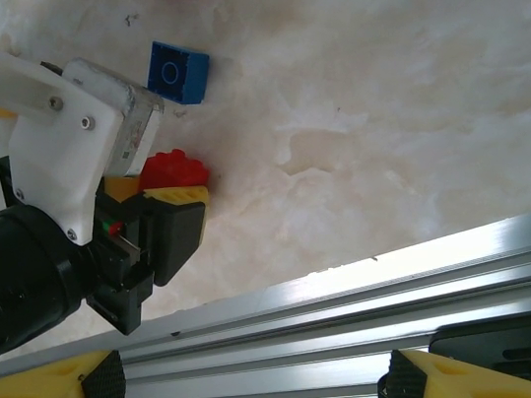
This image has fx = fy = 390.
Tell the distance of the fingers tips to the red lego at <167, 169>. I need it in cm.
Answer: 18.5 cm.
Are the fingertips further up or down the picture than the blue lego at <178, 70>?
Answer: Down.
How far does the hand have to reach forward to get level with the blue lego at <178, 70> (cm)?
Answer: 19.0 cm.
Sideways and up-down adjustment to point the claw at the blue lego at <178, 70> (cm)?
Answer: 4.7 cm left / 5.3 cm up.
